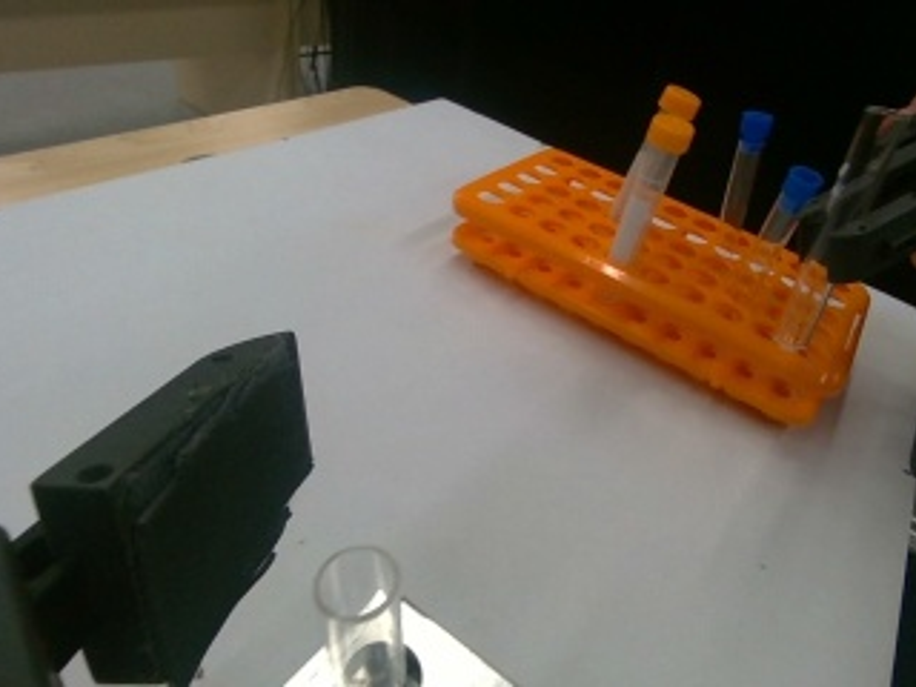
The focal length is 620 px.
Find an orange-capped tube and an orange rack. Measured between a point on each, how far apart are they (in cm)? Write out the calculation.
Orange-capped tube: pixel (671, 133), depth ≈ 29.5 cm
Orange rack: pixel (685, 304), depth ≈ 32.8 cm
Difference across the image ≈ 8.1 cm
Depth difference = 32.8 − 29.5 = 3.3 cm
Distance = √(difference across the image² + depth difference²) = √(8.1² + 3.3²) = 8.7 cm
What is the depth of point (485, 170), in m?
0.518
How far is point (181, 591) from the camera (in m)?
0.065
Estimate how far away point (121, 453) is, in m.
0.061
